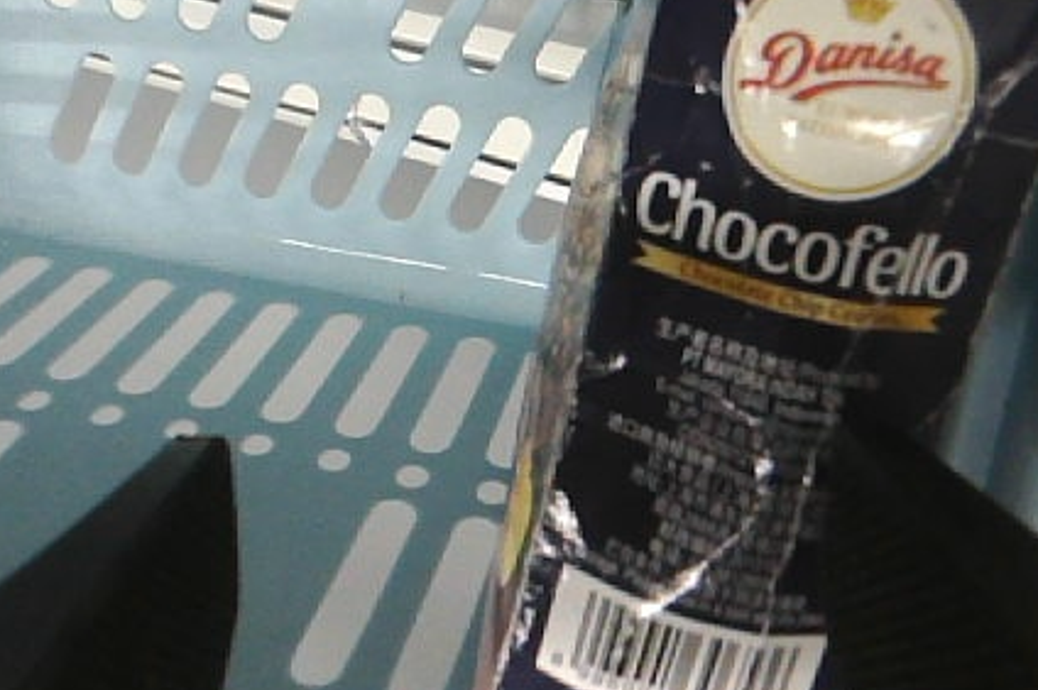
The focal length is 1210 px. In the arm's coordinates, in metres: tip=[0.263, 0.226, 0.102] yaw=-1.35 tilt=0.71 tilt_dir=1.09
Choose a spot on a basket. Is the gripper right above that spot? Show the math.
Basket: pixel (233, 37)
Spot straight below the gripper: (579, 504)
Gap right in the image ≈ -0.149 m
Gap up in the image ≈ 0.083 m
Image right, in the arm's axes = (cos(yaw), sin(yaw)) = (cos(-1.35), sin(-1.35)) = (0.219, -0.976)
Image up, in the arm's axes = (-sin(yaw), cos(yaw)) = (0.976, 0.219)
Move = gap right * image right + gap up * image up = -0.149 * (0.219, -0.976) + 0.083 * (0.976, 0.219) = (0.048, 0.164) m
Goal = tip + move = (0.263, 0.226) + (0.048, 0.164) = (0.311, 0.390) m
Distance to move = sqrt(0.048^2 + 0.164^2) = 0.171 m
Lined up (within 0.02 m)? 0.171 >= 0.02, so no
